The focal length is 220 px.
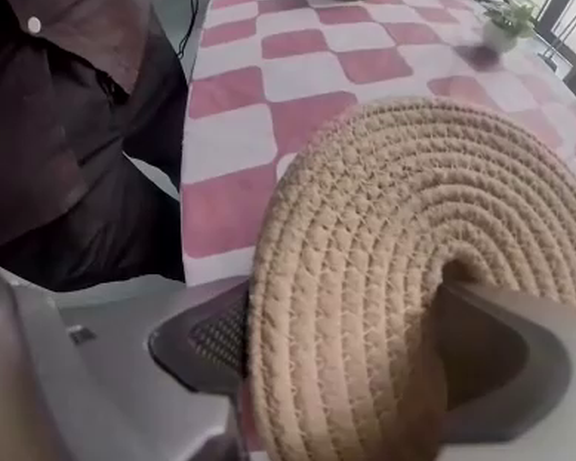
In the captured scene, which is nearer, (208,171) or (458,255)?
(458,255)

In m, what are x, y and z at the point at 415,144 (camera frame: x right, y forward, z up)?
(0.041, 0.061, 0.027)

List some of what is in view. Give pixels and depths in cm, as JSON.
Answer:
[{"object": "lid", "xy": [431, 199], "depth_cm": 6.2}]

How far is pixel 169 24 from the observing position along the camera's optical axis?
1.834m

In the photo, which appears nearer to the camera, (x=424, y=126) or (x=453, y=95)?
(x=424, y=126)

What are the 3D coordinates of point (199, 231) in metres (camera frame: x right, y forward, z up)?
(-0.070, 0.182, -0.003)

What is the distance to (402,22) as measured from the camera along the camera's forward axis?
0.210m

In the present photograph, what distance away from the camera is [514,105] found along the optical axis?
15.1 centimetres

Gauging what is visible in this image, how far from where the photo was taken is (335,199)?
6.7cm

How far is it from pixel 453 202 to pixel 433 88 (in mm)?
212

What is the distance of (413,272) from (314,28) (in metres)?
0.328

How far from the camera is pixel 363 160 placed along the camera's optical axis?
6.5 centimetres

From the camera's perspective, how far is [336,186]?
0.067m

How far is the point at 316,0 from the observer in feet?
0.818

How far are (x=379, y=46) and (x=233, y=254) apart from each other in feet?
0.948

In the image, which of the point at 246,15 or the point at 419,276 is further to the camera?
the point at 246,15

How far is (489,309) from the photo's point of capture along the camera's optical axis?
55 mm

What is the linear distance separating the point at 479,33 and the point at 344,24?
251 mm
